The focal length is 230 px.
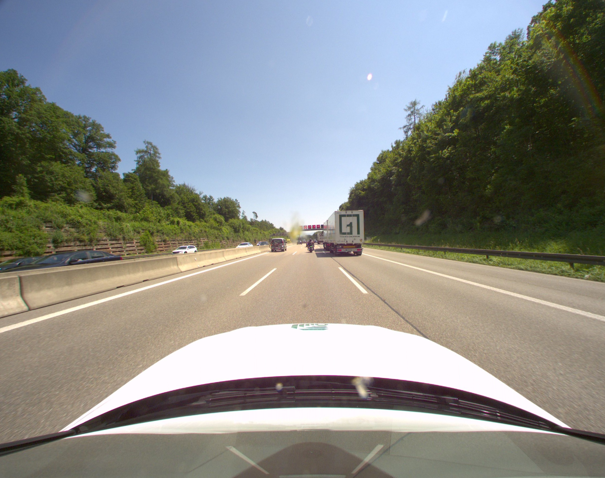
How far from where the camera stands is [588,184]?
14218 mm

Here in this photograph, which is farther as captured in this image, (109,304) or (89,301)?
(89,301)

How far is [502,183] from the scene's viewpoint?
20.6 m

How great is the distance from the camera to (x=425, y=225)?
3214 centimetres

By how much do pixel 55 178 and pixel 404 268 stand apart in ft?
195

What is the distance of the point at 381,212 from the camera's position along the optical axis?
63160mm

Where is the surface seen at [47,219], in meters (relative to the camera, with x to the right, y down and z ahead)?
(-30.05, -2.05, 26.26)

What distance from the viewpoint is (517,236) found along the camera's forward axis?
14.7 metres

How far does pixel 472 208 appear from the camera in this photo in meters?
25.3

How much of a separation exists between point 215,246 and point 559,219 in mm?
70190

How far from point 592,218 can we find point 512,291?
1118 centimetres

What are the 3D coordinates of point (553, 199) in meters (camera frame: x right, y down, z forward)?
(17.42, -2.69, 16.00)

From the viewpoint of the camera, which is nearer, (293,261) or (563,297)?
(563,297)

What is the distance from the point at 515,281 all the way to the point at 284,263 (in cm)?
1118

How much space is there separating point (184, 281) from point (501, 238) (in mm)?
19509

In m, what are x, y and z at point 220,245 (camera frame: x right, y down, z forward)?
(-27.96, 2.38, 73.68)

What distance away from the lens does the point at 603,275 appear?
7.28 meters

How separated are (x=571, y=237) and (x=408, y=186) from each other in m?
33.9

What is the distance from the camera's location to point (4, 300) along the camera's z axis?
192 inches

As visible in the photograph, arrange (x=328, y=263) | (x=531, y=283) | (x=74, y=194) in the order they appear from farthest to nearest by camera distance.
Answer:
1. (x=74, y=194)
2. (x=328, y=263)
3. (x=531, y=283)

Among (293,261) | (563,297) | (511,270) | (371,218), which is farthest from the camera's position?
(371,218)

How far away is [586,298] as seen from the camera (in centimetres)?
528

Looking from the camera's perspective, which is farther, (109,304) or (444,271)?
(444,271)
